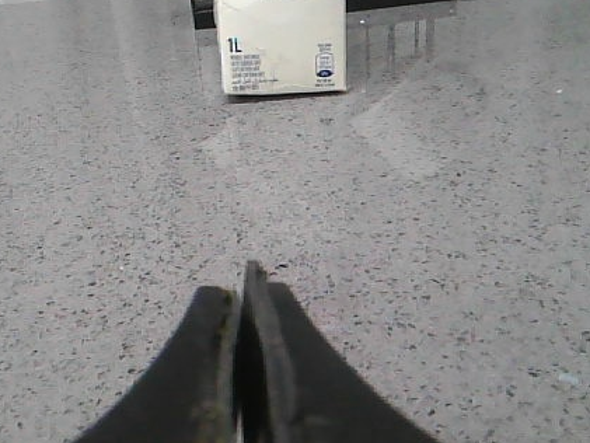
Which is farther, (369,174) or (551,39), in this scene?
(551,39)

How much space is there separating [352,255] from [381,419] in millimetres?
191

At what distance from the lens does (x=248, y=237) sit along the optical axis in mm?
282

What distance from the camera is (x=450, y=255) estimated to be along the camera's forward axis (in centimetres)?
26.4

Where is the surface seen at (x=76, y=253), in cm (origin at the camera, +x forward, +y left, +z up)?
(28.0, 9.0, -1.3)

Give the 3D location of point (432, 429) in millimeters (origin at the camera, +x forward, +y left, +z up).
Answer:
(194, -36, -55)

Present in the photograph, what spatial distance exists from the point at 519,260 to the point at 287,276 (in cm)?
8.4

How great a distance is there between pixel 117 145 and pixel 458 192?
0.185 metres

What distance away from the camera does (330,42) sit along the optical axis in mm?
399

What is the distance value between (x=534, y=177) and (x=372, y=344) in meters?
0.133

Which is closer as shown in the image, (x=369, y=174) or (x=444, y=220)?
(x=444, y=220)

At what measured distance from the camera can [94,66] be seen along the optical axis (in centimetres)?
50.6

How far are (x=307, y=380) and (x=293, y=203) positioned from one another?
0.723ft

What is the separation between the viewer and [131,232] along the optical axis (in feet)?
0.958

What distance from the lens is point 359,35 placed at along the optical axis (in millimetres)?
523

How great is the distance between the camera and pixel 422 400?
203 millimetres

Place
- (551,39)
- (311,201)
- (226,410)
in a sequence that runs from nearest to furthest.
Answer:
(226,410) < (311,201) < (551,39)

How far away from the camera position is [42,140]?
0.386 metres

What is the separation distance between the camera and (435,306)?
9.38 inches

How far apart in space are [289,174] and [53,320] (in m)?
0.134

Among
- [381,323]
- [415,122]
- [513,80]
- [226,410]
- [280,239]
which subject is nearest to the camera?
[226,410]

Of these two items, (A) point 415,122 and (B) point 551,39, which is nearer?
(A) point 415,122

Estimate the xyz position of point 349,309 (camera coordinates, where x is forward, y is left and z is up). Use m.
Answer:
(0.239, -0.018, -0.030)
